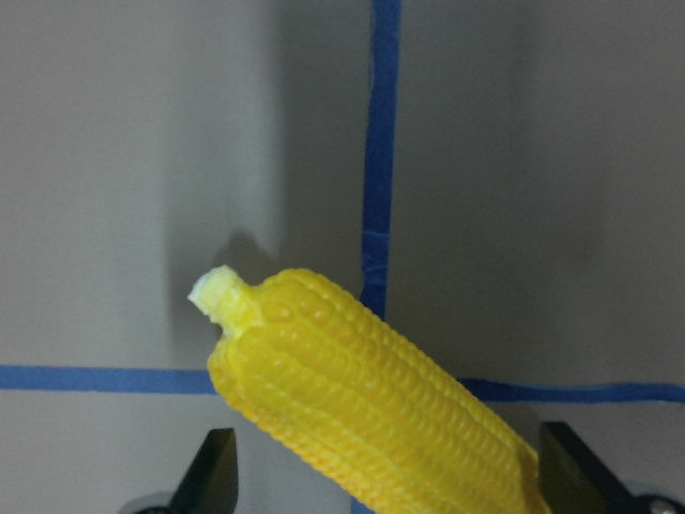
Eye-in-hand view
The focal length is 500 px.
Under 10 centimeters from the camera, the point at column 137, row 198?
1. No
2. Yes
1
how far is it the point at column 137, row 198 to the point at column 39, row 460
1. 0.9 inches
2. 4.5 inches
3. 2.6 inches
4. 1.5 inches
2
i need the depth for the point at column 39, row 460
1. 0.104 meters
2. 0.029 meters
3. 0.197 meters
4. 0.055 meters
3
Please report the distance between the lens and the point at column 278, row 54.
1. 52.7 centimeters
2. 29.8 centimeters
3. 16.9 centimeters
3
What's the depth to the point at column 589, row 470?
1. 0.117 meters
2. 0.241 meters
1
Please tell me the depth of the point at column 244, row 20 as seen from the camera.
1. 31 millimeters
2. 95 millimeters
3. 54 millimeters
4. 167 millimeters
4
